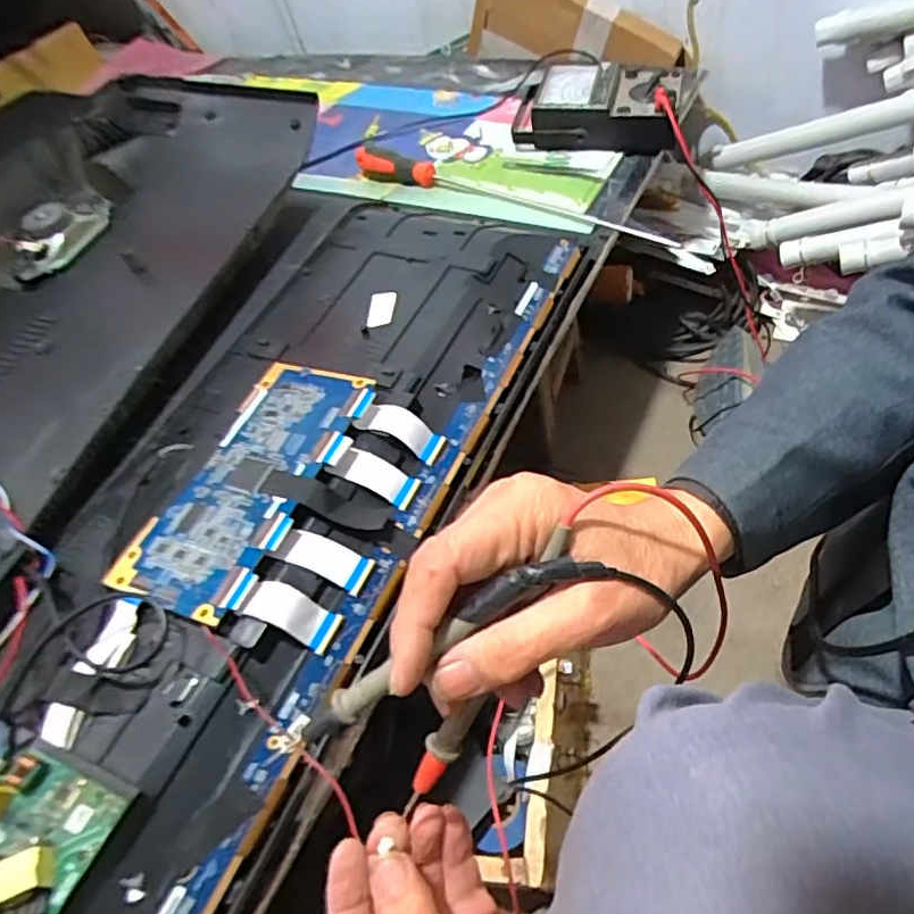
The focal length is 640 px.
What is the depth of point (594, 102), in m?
0.722
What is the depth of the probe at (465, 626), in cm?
25.1
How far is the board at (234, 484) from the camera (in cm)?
44.5
